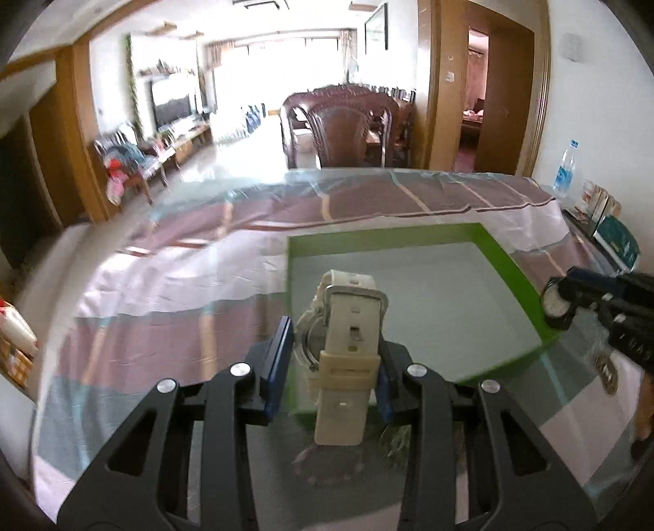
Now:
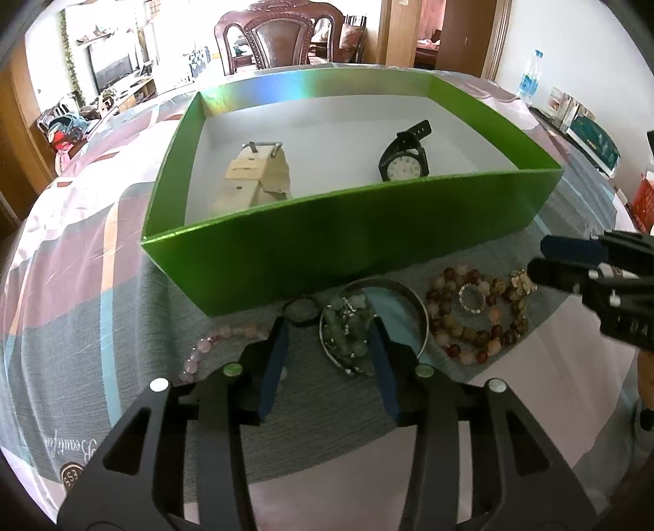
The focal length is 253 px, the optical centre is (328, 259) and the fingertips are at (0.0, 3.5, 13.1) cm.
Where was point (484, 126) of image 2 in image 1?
[511, 286]
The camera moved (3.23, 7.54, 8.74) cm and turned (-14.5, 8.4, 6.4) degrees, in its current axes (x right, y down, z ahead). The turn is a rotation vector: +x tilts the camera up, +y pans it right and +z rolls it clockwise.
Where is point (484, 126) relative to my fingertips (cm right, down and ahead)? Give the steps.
In image 1: (511, 286)
Lens distortion: too large to triangulate
Estimated depth ≈ 19.2 cm
Right of the camera ≈ 15.9 cm
Down from the camera ≈ -13.5 cm
Offset = (right, down, depth) - fingertips = (15.9, -13.5, 19.2) - (0.0, 3.5, 13.1) = (15.9, -17.0, 6.1) cm
Would the fingertips close on that exact spot? no
